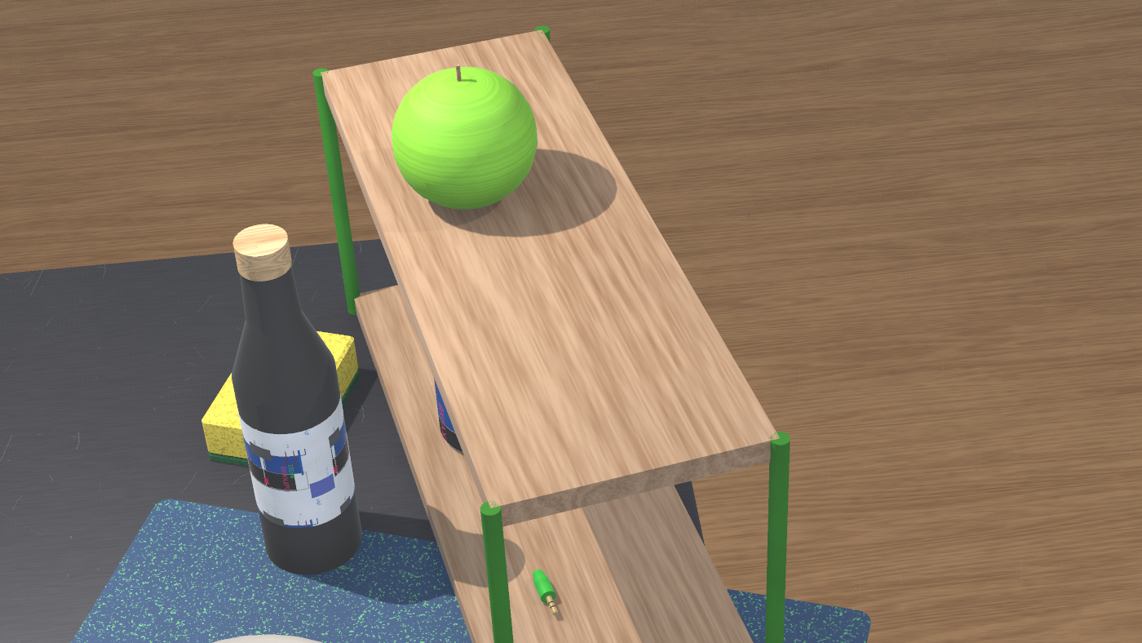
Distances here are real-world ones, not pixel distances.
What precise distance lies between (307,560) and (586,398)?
0.874 ft

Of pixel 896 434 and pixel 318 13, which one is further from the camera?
pixel 318 13

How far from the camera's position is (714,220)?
9.942 ft

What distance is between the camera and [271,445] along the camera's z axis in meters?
1.135

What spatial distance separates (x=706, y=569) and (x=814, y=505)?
1388 millimetres

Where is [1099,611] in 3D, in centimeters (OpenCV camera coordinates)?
(63.7, 34.9, 236.9)

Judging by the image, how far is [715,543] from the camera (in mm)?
2488

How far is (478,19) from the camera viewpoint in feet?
11.627

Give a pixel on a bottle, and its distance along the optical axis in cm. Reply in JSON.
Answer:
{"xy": [291, 415], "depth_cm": 112.0}

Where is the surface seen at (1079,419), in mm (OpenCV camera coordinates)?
(682, 132, 2638)

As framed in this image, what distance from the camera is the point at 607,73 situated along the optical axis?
3382 millimetres

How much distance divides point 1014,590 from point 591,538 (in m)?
1.335

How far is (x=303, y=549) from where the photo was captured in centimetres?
118.6

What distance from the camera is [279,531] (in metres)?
1.181

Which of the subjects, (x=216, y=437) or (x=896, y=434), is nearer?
(x=216, y=437)

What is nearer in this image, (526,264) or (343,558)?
(526,264)

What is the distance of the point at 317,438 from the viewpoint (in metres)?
1.138

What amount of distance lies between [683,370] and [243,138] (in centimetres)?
234.9
